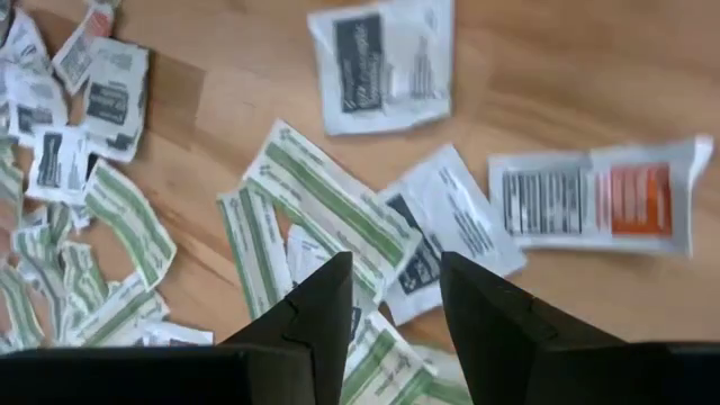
Operator: If the white packet at (603, 198)'s image x-coordinate (increasing rightward) were mistakenly reported using the green strip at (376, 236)'s, would the value be too small or too large?
Robot: too small
Operator: Splitting the picture with one vertical line so the green-and-white strip packet at (116, 203) and the green strip land on different sides, which side gets the green strip: left or right?
Robot: right
Operator: Which half of the photo should I crop off to keep the green-and-white strip packet at (116, 203), left or right?
Robot: right
